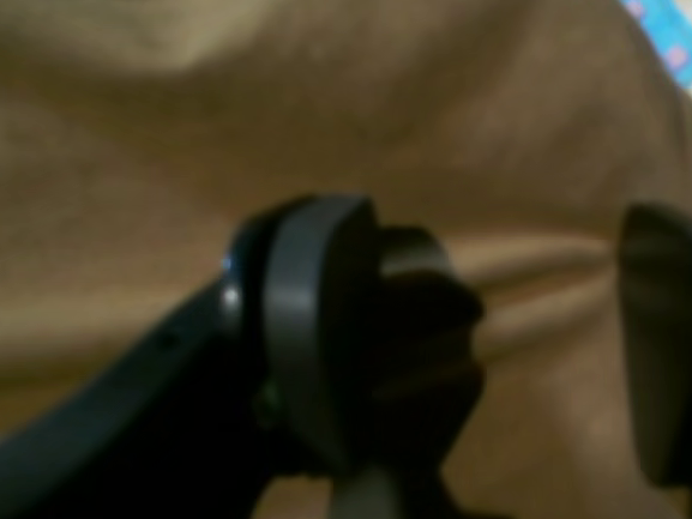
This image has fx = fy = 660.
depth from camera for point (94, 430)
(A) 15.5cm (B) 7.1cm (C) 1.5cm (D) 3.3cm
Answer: B
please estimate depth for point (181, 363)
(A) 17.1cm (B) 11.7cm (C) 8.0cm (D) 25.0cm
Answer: C
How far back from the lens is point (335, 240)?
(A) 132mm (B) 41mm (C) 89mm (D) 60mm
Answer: C
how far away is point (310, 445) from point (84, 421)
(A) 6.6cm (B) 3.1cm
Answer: B
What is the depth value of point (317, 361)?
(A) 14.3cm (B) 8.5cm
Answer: B
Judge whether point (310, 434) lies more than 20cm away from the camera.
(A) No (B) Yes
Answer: A
